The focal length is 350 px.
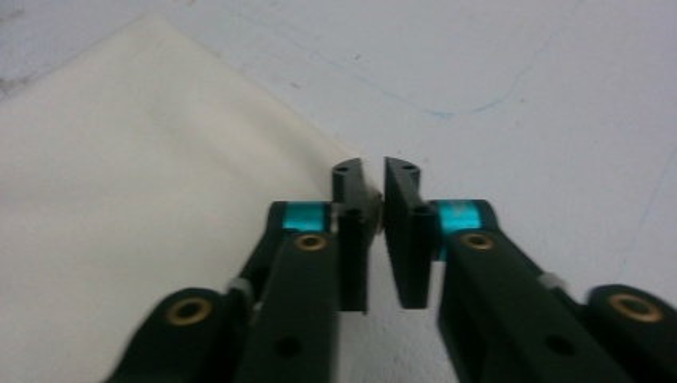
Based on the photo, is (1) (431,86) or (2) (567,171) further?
(1) (431,86)

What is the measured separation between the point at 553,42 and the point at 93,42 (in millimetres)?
267

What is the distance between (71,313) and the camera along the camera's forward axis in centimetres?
11.8

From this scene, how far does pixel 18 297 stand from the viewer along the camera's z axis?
0.12 metres

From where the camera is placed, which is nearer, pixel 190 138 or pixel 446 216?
pixel 446 216

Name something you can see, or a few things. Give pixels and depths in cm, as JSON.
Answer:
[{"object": "cloth", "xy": [120, 160], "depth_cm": 15.2}]

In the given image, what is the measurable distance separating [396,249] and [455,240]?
21 millimetres

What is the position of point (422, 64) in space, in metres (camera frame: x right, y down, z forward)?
(0.045, -0.068, 0.186)

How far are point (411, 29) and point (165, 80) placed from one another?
0.458 feet

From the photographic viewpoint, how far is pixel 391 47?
0.637 ft

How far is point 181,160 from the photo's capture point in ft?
0.50

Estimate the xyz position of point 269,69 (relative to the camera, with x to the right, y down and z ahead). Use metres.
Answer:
(-0.037, -0.066, 0.188)

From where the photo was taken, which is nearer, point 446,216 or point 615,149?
point 446,216

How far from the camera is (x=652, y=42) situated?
189mm

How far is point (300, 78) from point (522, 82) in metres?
0.11

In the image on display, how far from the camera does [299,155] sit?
0.493 feet

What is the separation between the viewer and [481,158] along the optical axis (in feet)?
0.50

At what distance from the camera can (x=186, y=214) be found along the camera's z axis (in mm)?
140
